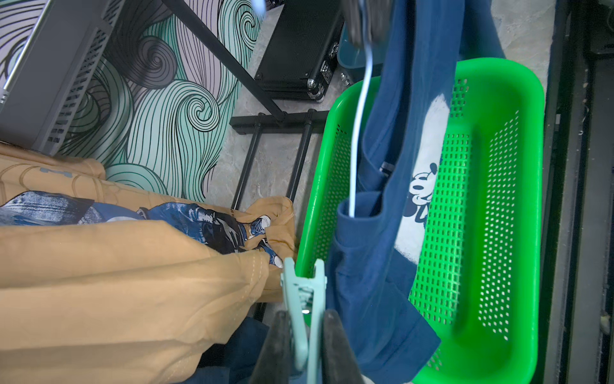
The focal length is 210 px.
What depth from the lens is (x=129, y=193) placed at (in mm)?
335

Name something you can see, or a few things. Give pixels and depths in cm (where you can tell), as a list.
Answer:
- navy shirt (374, 266)
- pale teal clothespin (300, 289): 10.9 cm

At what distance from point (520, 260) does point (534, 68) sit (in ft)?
0.997

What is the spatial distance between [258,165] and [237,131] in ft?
0.461

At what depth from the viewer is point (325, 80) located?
497 mm

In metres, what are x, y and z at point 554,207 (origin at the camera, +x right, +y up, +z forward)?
(0.336, -0.014, 0.286)

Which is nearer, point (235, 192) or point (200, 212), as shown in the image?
point (200, 212)

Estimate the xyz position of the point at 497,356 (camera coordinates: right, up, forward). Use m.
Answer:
(0.201, -0.154, 0.221)

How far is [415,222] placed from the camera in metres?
0.301

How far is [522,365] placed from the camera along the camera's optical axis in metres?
0.197

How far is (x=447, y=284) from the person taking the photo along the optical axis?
0.314 metres

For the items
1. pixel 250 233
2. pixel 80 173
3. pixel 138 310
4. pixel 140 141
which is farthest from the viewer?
pixel 140 141

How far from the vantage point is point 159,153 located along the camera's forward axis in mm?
561

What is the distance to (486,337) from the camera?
0.810 ft

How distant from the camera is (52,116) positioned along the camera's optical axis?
0.298m

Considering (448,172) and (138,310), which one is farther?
(448,172)

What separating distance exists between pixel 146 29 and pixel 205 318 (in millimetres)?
639

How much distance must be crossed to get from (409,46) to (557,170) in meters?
0.321
